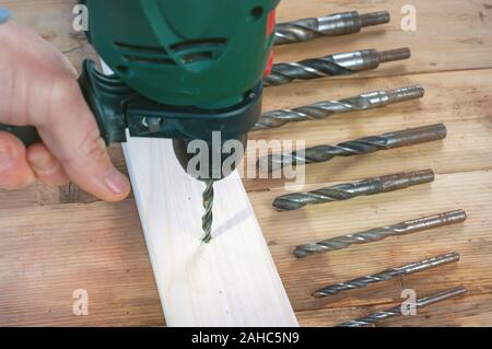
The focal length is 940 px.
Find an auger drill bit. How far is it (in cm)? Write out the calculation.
Pixel: (355, 148)
Opposite edges: (257, 165), (445, 130)
Apparent size = √((445 − 257)² + (165 − 130)²) = 191 px
True size ≈ 14.0 cm
Distance = focal length × true size ÷ apparent size = 940 × 14.0 ÷ 191 = 68.9 cm
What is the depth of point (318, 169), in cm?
69.0
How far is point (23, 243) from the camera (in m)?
0.628
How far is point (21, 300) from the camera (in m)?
0.606
